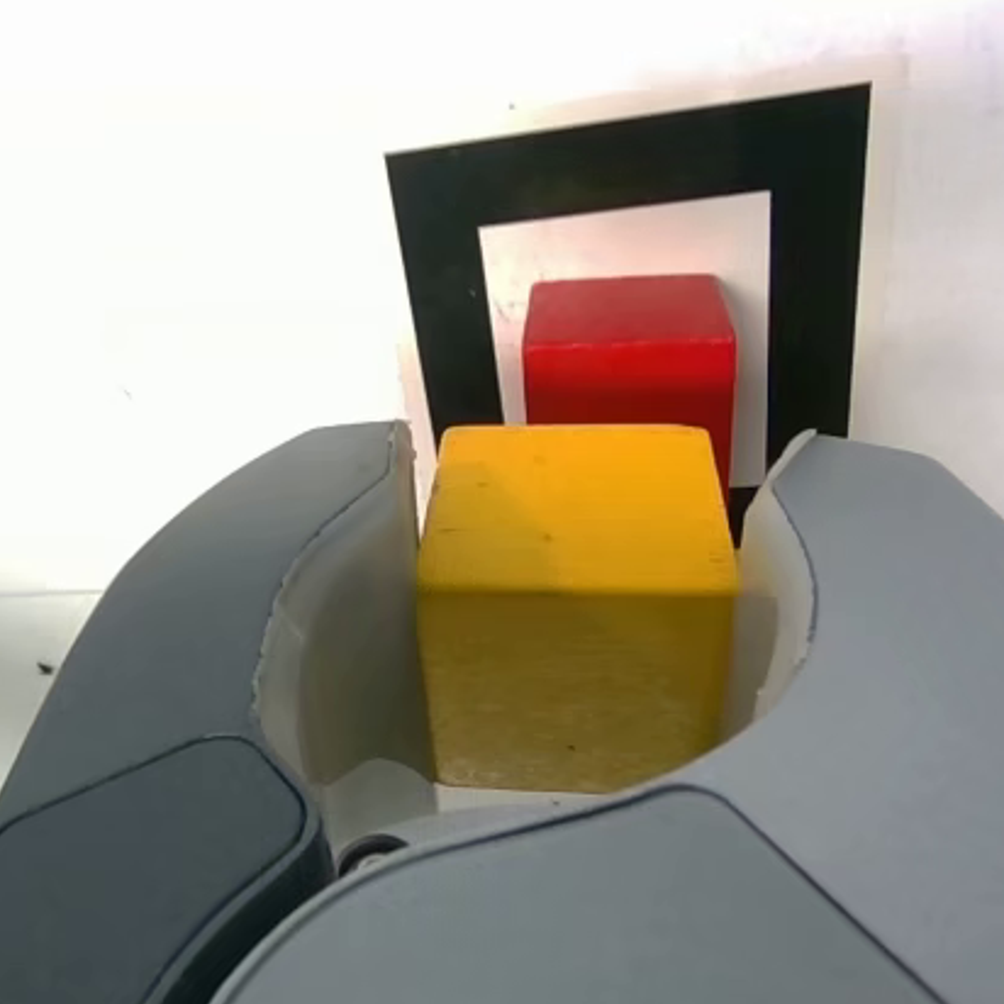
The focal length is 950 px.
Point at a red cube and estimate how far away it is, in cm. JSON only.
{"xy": [642, 347], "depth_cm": 17.6}
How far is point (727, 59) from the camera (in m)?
0.185
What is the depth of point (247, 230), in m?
0.218
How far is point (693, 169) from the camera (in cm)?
19.6
